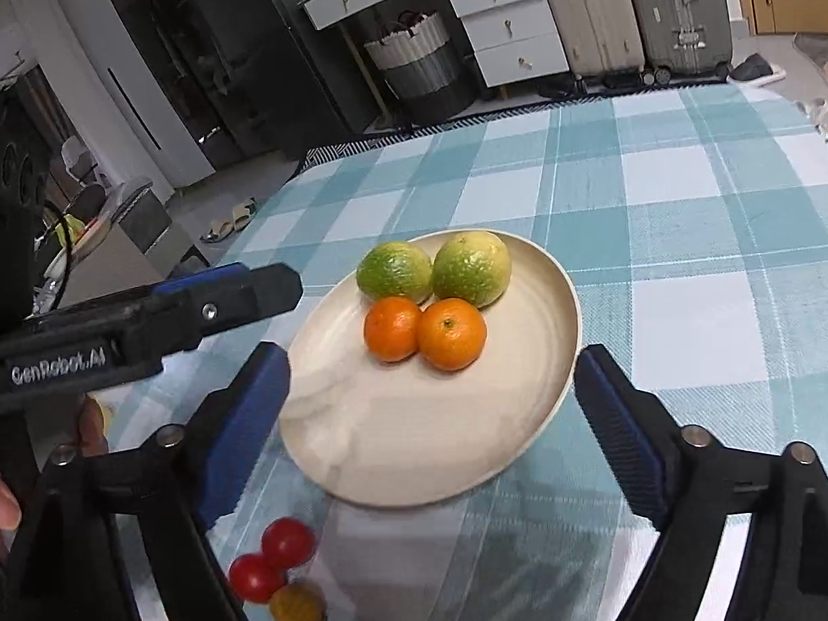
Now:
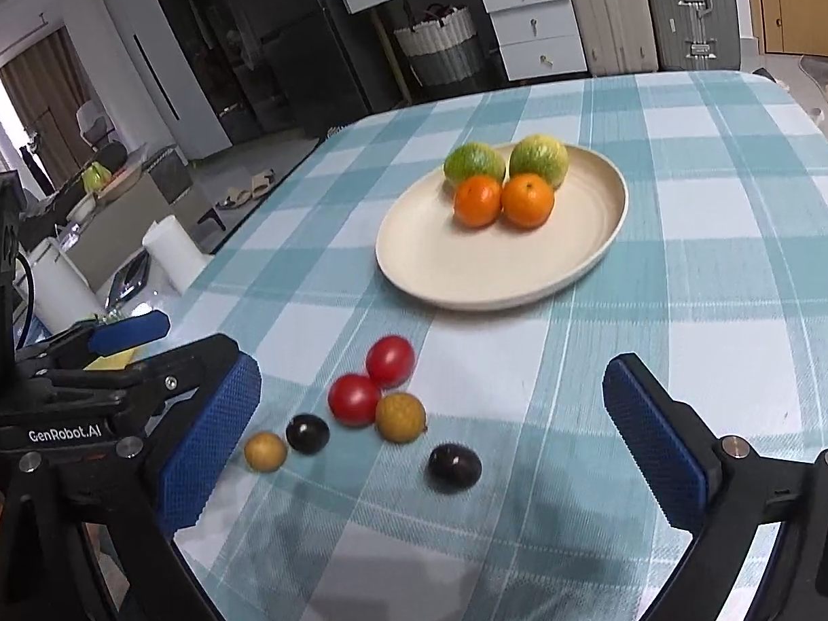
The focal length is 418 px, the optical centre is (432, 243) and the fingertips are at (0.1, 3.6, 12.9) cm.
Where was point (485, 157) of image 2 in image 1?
[403, 266]
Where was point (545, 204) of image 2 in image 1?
[472, 343]
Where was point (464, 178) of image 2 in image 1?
[377, 296]
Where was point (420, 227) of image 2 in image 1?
[336, 350]
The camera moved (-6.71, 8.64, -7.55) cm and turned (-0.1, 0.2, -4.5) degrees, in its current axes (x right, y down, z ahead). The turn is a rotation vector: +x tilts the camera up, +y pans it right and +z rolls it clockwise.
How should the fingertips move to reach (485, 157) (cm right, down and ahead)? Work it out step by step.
Match in image 1: (403, 266)
Lens distortion: small
Corrected for the turn = (403, 266) rotated by (0.1, -0.2, 4.5) degrees = (400, 263)
Shift in y = 263 - 157 = 106 px
Pixels from centre = 263 - 243 = 20 px
Depth = (focal length * move down - pixels from centre * move ahead) / shift = (418 * 8.64 - 20 * (-7.55)) / 106 = (3611.52 - (-151)) / 106 = 3762.52 / 106 = 35.5 cm
Right of the camera = (x - centre x) * depth / focal length = (485 - 432) * 35.5 / 418 = 4.5 cm
Down from the camera = (y - centre y) * depth / focal length = (157 - 243) * 35.5 / 418 = -7.3 cm
Offset = (right, down, depth) - fingertips = (4.5, -7.3, 35.5) - (0.1, 3.6, 12.9) = (4.4, -10.9, 22.6) cm
If I closed now, would that point be between the fingertips? no
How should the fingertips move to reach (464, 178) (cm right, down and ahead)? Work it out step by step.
Match in image 1: (377, 296)
Lens distortion: small
Corrected for the turn = (377, 296) rotated by (0.1, -0.2, 4.5) degrees = (372, 291)
Shift in y = 291 - 178 = 113 px
Pixels from centre = 291 - 243 = 48 px
Depth = (focal length * move down - pixels from centre * move ahead) / shift = (418 * 8.64 - 48 * (-7.55)) / 113 = (3611.52 - (-362.4)) / 113 = 3973.92 / 113 = 35.2 cm
Right of the camera = (x - centre x) * depth / focal length = (464 - 432) * 35.2 / 418 = 2.7 cm
Down from the camera = (y - centre y) * depth / focal length = (178 - 243) * 35.2 / 418 = -5.5 cm
Offset = (right, down, depth) - fingertips = (2.7, -5.5, 35.2) - (0.1, 3.6, 12.9) = (2.6, -9.1, 22.3) cm
If I closed now, would that point be between the fingertips? no
